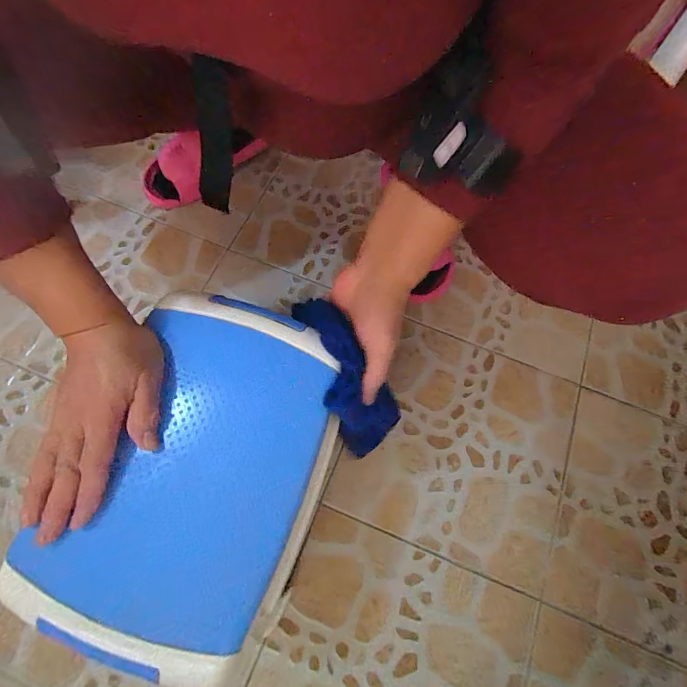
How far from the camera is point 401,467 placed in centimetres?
51.3

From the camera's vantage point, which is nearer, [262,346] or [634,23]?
[634,23]

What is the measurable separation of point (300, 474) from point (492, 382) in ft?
1.173

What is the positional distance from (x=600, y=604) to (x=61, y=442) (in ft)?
2.041

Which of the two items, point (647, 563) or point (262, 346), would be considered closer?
point (262, 346)

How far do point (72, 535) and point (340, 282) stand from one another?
303 mm

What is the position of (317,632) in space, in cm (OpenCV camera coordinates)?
(-3.0, 34.2, 44.1)

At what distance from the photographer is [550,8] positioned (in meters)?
0.232

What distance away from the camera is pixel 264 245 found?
24.90 inches

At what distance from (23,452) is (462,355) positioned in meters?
0.629

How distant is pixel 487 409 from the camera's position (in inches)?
21.48

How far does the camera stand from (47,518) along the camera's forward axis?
285 millimetres

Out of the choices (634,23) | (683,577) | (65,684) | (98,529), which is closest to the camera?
(634,23)

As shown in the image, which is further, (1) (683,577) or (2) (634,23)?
(1) (683,577)

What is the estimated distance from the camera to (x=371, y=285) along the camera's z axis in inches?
13.43

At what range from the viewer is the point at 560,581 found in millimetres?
471

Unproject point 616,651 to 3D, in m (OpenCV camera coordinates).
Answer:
(0.327, 0.369, 0.448)

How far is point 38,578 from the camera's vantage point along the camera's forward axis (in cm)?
27.5

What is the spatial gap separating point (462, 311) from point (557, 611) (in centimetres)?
41.2

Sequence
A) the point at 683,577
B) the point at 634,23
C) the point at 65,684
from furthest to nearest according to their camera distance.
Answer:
the point at 683,577 > the point at 65,684 > the point at 634,23

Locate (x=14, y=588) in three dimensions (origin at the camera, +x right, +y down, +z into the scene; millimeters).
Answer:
(-245, 183, 278)

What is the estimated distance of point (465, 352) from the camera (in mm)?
576

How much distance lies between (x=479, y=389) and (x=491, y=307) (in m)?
0.138
